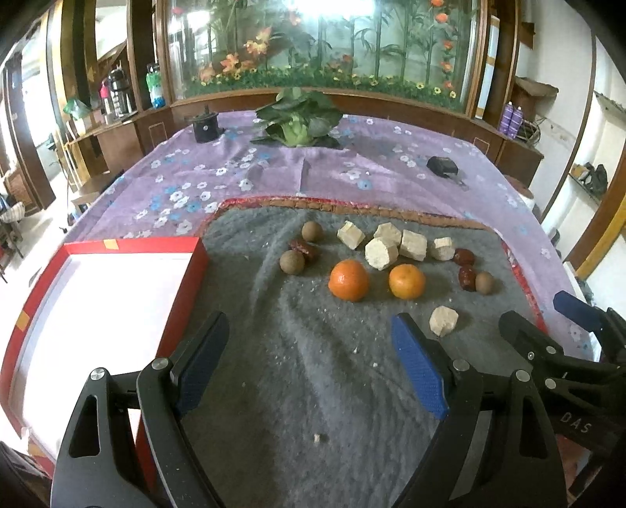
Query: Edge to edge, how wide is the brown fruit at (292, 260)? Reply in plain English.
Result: Width-wise, the brown fruit at (292, 260) comes in at 2.2 centimeters.
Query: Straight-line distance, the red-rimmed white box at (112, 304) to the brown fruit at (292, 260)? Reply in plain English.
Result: The segment joining the red-rimmed white box at (112, 304) and the brown fruit at (292, 260) has a length of 19.2 centimeters.
